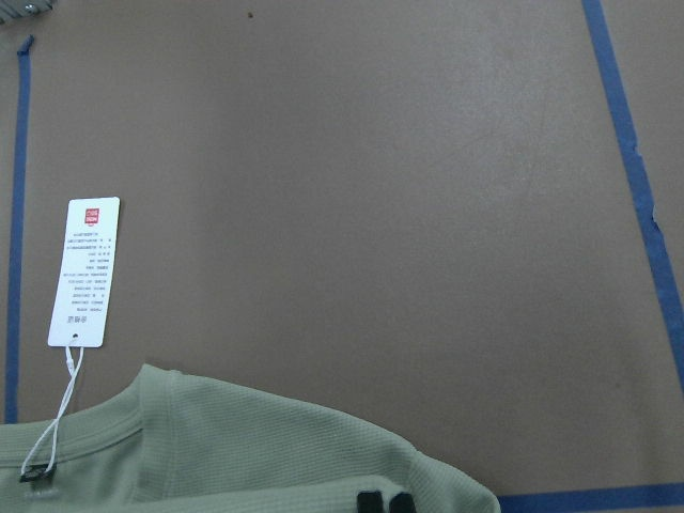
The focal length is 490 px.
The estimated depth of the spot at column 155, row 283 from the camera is 315 mm.
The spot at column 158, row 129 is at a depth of 342 mm.
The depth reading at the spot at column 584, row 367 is 255 mm.
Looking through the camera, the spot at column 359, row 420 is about 271 mm away.
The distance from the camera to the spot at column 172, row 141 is 337 mm.
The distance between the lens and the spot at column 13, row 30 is 392 mm.
